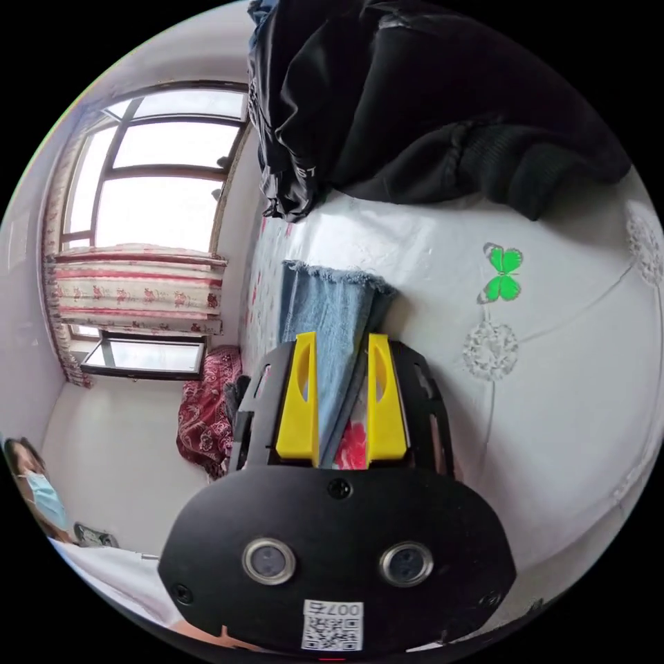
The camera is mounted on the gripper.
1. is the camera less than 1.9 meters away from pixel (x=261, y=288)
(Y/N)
Y
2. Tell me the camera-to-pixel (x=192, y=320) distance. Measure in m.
approx. 1.91 meters
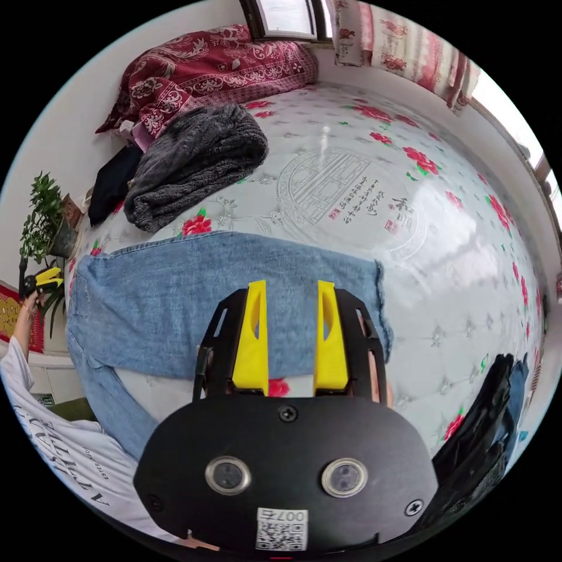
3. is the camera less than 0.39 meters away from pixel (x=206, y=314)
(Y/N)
Y
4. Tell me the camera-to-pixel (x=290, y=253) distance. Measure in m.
approx. 0.29 meters
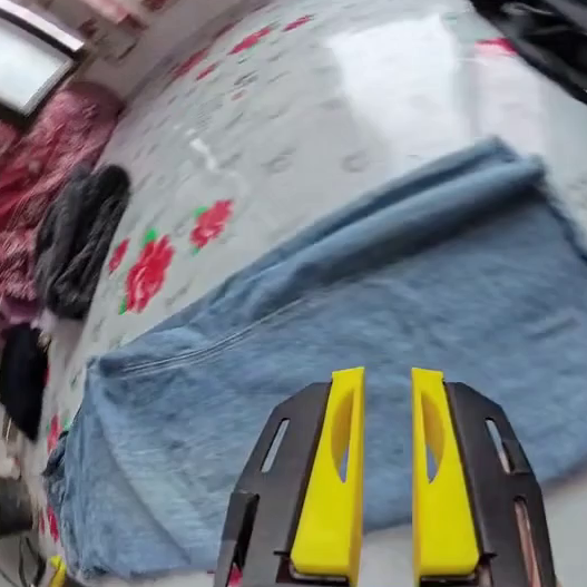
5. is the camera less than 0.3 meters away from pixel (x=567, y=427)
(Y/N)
Y
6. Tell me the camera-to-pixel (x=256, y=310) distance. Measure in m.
approx. 0.39 meters
